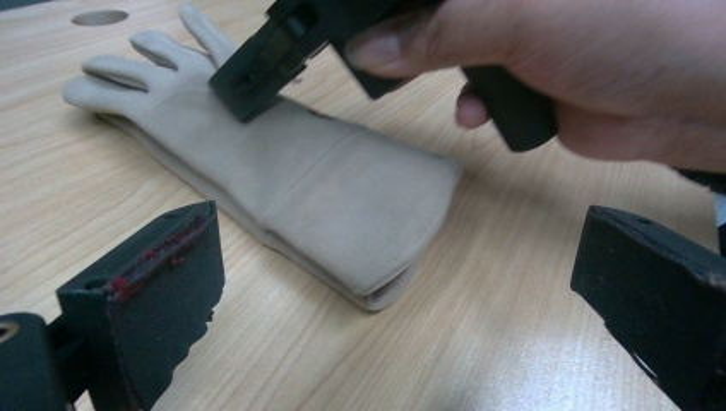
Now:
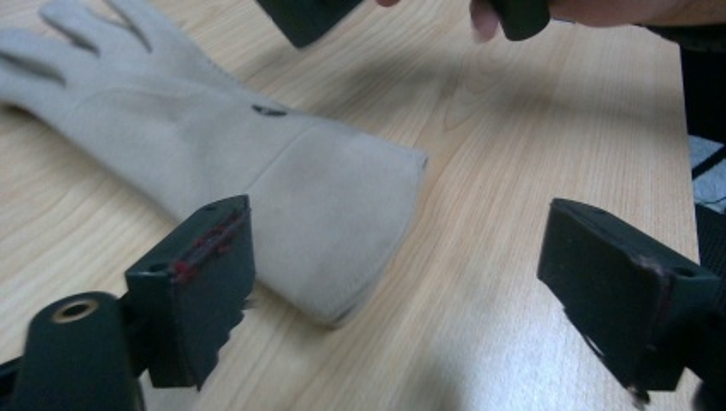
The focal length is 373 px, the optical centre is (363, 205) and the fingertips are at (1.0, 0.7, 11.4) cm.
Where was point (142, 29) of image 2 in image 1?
[214, 54]
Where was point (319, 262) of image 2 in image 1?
[362, 242]
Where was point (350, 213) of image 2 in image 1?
[391, 202]
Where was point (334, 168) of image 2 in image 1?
[378, 164]
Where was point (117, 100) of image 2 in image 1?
[191, 100]
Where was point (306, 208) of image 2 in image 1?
[352, 196]
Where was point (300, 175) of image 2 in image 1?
[348, 168]
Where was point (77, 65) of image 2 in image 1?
[159, 77]
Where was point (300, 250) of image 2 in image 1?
[345, 232]
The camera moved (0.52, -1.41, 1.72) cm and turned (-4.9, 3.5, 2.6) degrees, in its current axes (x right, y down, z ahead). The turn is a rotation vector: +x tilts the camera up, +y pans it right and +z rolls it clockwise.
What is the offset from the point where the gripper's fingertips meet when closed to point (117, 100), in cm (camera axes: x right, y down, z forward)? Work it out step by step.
In image 1: (191, 100)
Lens distortion: small
Corrected for the turn = (191, 100) rotated by (4.9, -3.5, -2.6) degrees = (151, 70)
Parallax in x = 151 − 117 = 34 px
Pixels from centre = 151 − 363 = -212 px
Depth = (focal length × move right − pixels from centre × move ahead) / parallax = (373 × 0.52 − (-212) × 1.72) / 34 = (193.96 − (-364.64)) / 34 = 558.6 / 34 = 16.4 cm
Right of the camera = (x − centre x) × depth / focal length = (117 − 363) × 16.4 / 373 = -10.8 cm
Down from the camera = (y − centre y) × depth / focal length = (100 − 205) × 16.4 / 373 = -4.6 cm
From the fingertips = (right, down, depth) − fingertips = (-10.8, -4.6, 16.4) − (1.0, 0.7, 11.4) = (-11.8, -5.3, 5.0) cm
Between the fingers? no
